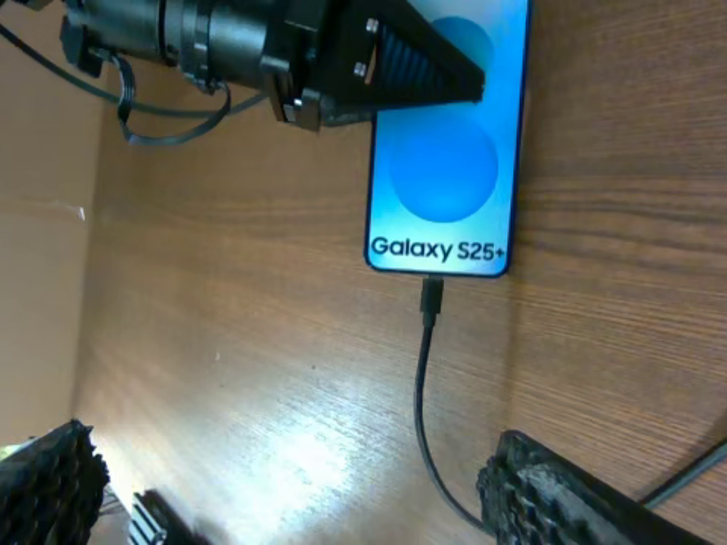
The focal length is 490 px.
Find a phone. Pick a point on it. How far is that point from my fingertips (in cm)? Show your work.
Where the fingertips would meet: pixel (295, 451), depth: about 9.5 cm
Phone: pixel (444, 146), depth: about 25.9 cm
Ahead = object depth - fingertip depth = 25.9 - 9.5 = 16.4 cm
Right of the fingertips: about 7.8 cm
Down from the fingertips: about -10.1 cm
Distance = sqrt(ahead^2 + right^2 + down^2) = sqrt(16.4^2 + 7.8^2 + (-10.1)^2) = 20.8 cm
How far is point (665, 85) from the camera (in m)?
0.212
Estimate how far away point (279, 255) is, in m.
0.419
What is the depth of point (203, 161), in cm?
54.1
